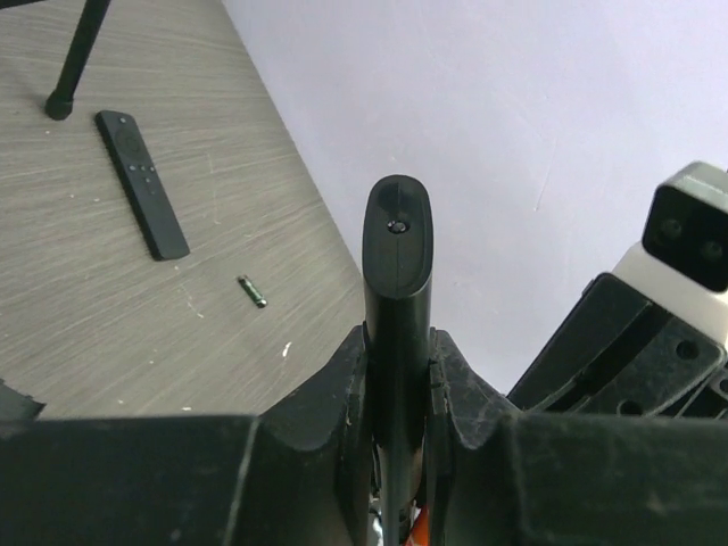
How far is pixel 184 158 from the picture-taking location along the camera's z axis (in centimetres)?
56.8

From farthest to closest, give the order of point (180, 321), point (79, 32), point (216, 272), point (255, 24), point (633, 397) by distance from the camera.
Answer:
point (255, 24) → point (216, 272) → point (180, 321) → point (79, 32) → point (633, 397)

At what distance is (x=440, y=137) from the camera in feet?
2.52

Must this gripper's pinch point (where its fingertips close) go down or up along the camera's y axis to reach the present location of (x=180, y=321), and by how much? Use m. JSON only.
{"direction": "down", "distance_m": 0.027}

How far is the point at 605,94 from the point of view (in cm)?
68.4

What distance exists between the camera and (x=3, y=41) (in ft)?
1.41

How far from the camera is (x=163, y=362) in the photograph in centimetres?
44.2

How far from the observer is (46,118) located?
435mm

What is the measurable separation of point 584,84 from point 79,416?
72.2cm

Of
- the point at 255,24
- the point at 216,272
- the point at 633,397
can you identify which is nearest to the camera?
the point at 633,397

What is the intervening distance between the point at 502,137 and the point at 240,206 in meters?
0.40

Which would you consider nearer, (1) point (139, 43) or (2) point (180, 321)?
(2) point (180, 321)

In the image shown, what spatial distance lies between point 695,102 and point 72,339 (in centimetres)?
79.1

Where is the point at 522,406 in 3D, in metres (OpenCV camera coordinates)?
(0.063, 0.053, 0.190)

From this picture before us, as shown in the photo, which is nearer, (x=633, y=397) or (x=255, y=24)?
(x=633, y=397)

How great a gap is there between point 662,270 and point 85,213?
0.43 m

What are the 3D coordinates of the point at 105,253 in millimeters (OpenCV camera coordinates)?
(-218, -17, 434)

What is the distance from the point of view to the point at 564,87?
27.41 inches

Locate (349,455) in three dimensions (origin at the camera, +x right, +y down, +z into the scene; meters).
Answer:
(-0.002, 0.028, 0.075)

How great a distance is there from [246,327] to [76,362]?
0.19 metres

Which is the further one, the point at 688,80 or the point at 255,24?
the point at 255,24

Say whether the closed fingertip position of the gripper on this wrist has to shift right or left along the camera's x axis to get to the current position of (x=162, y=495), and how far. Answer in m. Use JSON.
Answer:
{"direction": "left", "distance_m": 0.022}

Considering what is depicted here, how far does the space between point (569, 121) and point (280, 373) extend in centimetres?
54.5

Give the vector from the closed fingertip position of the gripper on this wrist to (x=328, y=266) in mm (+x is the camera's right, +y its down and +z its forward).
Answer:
(-62, -28, 611)

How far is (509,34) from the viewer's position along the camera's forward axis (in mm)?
697

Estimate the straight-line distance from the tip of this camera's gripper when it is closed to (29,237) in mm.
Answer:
351

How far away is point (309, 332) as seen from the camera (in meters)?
0.65
